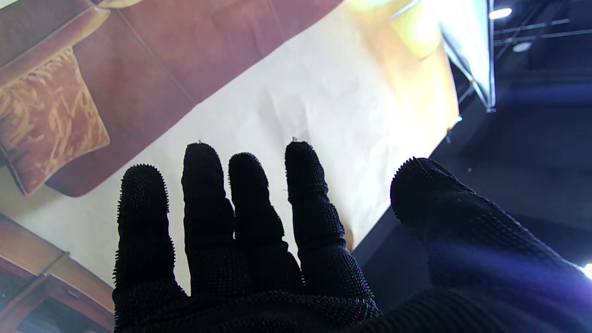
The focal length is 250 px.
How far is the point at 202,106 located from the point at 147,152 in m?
0.203

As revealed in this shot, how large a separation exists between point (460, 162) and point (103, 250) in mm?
2827

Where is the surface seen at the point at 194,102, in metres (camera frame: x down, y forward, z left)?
(-0.192, 0.743, 0.271)

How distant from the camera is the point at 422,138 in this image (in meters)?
1.142

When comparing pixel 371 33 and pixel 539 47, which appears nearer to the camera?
pixel 371 33

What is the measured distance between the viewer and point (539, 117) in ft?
8.205

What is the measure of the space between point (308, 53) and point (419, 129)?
62.2 centimetres

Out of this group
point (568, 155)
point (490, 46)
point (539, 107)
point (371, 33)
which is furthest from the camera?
point (539, 107)

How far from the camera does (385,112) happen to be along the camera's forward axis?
1.005 meters

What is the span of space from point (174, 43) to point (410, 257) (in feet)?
6.790

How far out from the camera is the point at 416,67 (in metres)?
1.067

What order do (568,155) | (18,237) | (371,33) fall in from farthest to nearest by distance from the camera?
(568,155) → (371,33) → (18,237)

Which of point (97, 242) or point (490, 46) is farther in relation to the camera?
point (490, 46)

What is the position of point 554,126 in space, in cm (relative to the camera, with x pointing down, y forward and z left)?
(-39.8, 238.1, -256.8)

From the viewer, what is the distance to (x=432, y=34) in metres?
1.090

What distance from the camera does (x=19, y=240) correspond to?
2.045 feet

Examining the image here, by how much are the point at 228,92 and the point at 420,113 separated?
32.84 inches

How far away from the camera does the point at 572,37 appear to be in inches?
112.93

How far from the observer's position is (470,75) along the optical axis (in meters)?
1.354

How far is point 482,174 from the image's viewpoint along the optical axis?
2.295 metres

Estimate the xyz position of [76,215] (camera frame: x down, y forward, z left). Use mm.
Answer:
(129, 674, 565)

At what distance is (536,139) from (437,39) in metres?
2.135

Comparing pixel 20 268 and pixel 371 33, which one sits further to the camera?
pixel 371 33
